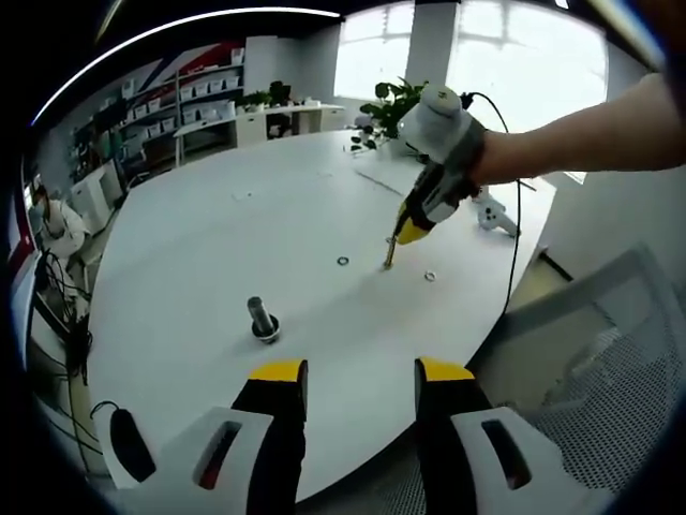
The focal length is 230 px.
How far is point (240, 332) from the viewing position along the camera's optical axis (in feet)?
0.872

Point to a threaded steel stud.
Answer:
(261, 319)

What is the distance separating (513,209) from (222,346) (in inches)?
35.01

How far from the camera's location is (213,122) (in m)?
2.056

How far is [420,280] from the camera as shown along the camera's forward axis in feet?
1.197

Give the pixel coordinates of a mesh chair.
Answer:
(600, 365)

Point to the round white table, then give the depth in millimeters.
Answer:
(214, 247), 381 millimeters

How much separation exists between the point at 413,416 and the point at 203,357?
0.887 feet

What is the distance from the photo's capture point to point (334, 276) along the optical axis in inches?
14.01

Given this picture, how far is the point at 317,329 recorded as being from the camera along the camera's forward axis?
284mm

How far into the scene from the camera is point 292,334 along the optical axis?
275mm

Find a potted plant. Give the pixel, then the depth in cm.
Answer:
(399,105), 75.8 cm

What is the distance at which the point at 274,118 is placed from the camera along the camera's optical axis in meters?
3.480

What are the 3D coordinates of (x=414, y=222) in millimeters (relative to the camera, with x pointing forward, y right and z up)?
(270, 70, 46)

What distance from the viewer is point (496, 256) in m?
0.437

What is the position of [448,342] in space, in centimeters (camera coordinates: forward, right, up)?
(28.2, 12.6, -11.3)

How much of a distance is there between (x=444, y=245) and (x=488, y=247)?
0.122 metres

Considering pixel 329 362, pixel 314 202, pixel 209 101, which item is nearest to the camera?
pixel 329 362

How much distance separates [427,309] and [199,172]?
90.7 centimetres

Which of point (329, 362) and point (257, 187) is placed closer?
point (329, 362)

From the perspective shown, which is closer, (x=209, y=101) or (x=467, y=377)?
(x=467, y=377)
